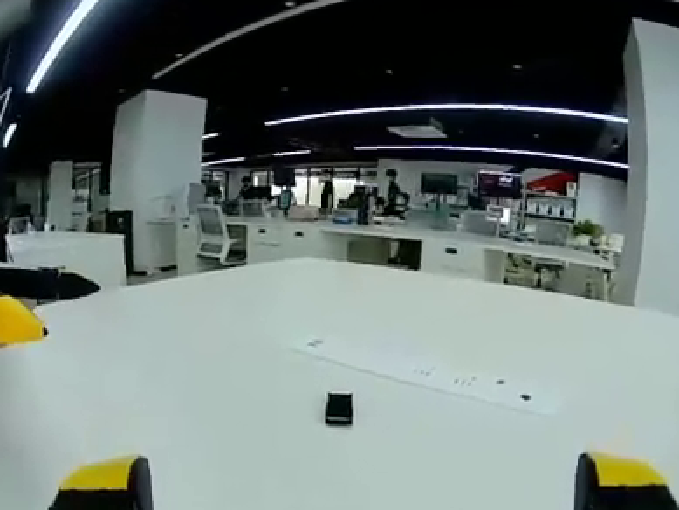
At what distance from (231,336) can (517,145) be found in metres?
5.464

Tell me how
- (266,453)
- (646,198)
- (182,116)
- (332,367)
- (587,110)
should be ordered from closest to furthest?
(266,453), (332,367), (646,198), (587,110), (182,116)

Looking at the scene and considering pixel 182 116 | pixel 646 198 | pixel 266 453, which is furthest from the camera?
pixel 182 116

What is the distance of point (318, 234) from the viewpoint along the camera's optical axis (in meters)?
3.061

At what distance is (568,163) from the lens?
4594mm

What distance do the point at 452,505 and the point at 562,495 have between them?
0.266 feet

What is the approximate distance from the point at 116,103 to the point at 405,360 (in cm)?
604.4

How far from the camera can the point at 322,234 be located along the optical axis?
304.9 cm

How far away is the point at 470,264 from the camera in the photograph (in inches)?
91.82

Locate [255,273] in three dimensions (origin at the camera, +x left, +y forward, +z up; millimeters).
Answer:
(200, 860, -41)

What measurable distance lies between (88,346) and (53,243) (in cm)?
190.6

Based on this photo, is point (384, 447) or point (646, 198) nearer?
point (384, 447)

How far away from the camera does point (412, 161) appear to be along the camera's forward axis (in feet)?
16.965

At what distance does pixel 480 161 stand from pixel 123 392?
219.04 inches

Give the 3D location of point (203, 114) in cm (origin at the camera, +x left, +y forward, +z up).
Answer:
(204.4, 497.7, 216.0)

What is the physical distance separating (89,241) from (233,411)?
208.2cm

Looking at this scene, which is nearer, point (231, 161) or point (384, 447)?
point (384, 447)

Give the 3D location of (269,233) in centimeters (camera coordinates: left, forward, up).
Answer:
(63.2, 328.4, 20.5)

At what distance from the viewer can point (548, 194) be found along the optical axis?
4709 millimetres

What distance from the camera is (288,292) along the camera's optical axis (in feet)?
2.273

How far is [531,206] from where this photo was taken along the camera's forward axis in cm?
483.6

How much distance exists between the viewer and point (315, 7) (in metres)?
2.804

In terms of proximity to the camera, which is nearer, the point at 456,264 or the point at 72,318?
the point at 72,318
